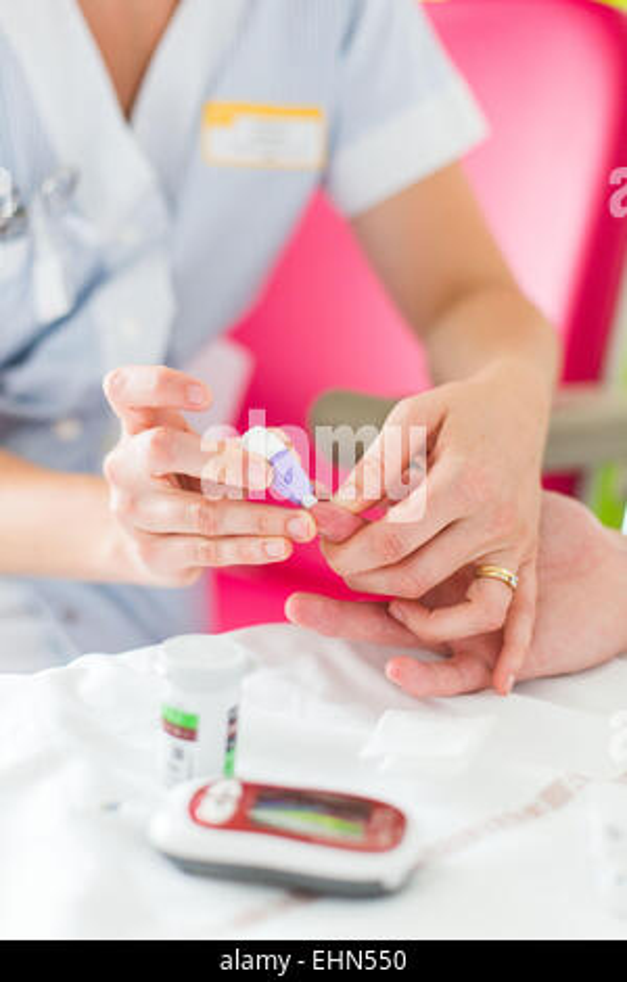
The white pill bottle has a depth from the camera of 58.3cm.
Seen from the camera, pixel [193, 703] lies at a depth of 58.3cm.
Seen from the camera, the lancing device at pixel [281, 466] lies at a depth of 67.4cm.
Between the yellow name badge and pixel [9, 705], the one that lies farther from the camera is the yellow name badge.
